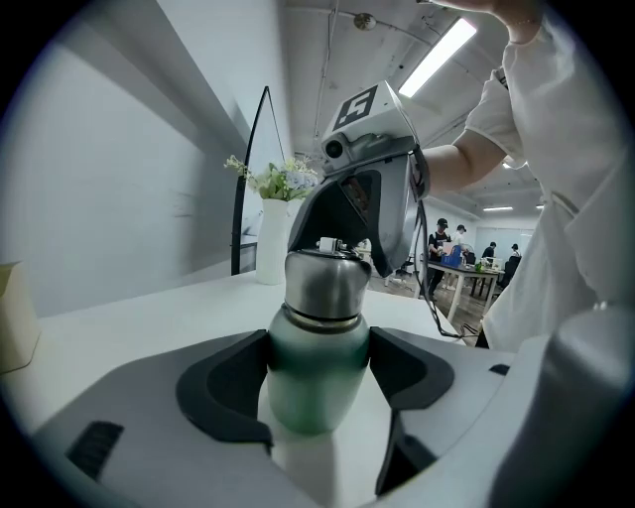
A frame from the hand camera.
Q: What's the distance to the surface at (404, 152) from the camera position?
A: roughly 3.8in
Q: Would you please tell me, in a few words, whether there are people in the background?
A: Yes, there are people.
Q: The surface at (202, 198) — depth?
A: roughly 28.8in
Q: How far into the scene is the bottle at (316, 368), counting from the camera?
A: roughly 3.0in
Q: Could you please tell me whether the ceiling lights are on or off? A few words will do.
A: They are on.
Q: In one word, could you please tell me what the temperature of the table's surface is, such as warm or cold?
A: Unknown; a photo can't show the temperature of the table's surface.
